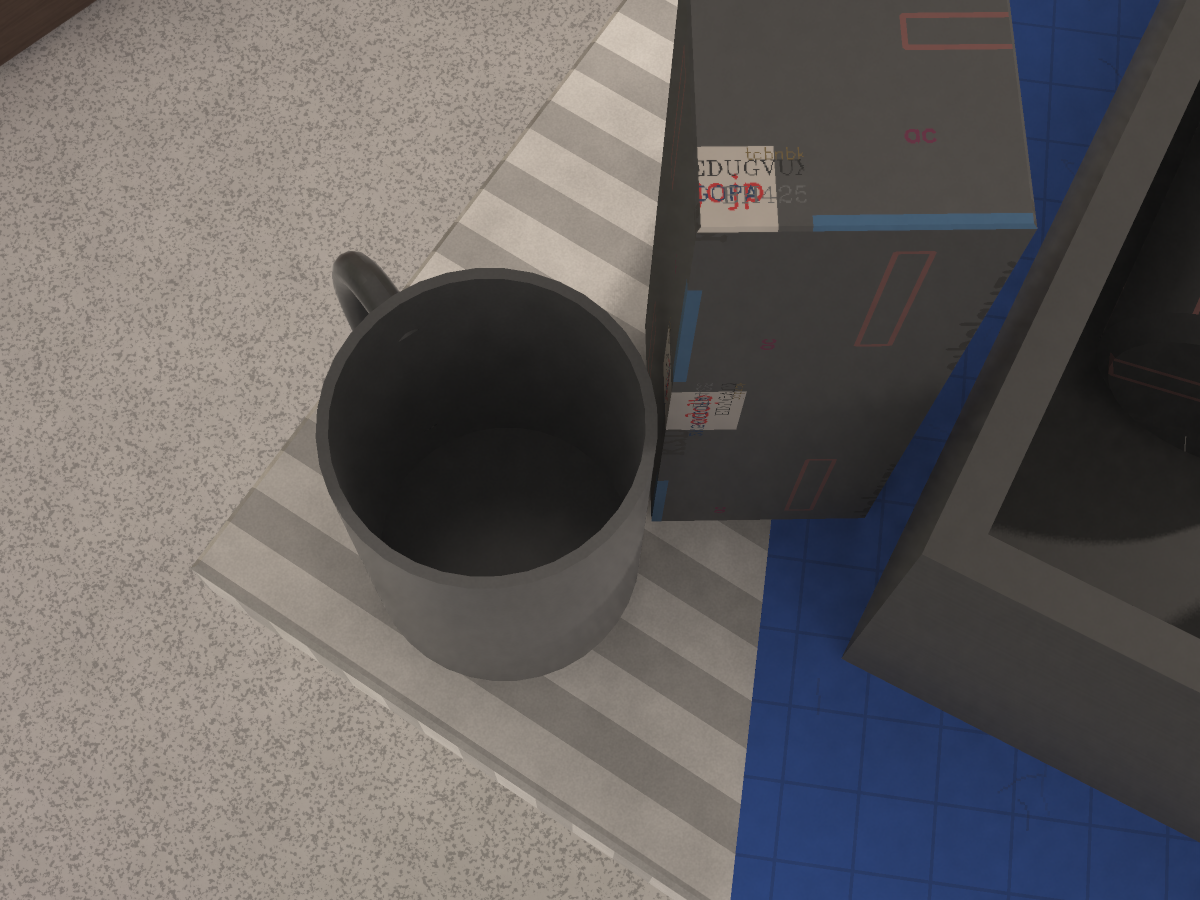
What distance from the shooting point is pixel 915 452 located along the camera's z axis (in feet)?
1.665

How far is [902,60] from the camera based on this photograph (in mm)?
323

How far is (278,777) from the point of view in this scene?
123.9 cm

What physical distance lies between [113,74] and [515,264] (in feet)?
3.422

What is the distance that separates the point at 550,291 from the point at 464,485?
0.374 ft

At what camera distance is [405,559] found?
0.376 meters

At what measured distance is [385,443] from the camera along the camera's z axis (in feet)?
1.508

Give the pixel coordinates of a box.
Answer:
[824, 242]

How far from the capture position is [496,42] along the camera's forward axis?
4.789 feet

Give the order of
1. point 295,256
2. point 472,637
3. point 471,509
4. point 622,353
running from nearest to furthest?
point 622,353
point 472,637
point 471,509
point 295,256

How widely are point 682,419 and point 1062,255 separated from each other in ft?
0.346

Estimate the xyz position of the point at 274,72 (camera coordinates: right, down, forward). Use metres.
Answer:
(-0.296, -0.344, 1.446)

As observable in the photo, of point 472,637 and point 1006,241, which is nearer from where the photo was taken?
point 1006,241

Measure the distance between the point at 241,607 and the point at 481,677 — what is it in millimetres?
85

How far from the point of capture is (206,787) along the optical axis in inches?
48.65

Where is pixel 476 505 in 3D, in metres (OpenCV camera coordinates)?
(-0.039, 0.017, 0.496)

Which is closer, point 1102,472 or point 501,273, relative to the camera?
point 501,273

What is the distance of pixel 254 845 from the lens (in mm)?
1222
